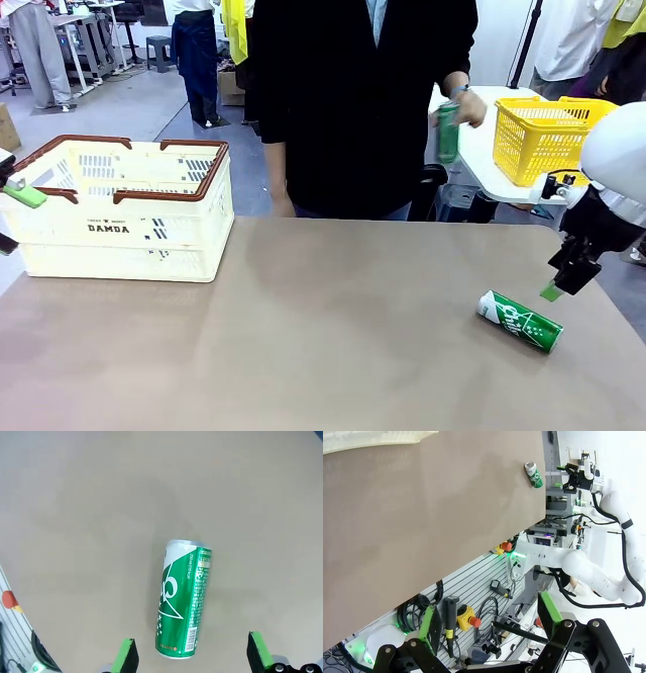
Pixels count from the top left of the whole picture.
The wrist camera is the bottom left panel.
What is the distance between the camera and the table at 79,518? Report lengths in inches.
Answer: 10.8 in
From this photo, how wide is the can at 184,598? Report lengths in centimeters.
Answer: 5.0 cm
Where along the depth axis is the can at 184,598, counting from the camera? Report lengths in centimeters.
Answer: 22.2 cm
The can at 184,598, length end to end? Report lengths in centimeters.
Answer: 13.7 cm
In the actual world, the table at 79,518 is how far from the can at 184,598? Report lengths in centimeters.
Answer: 19.4 cm
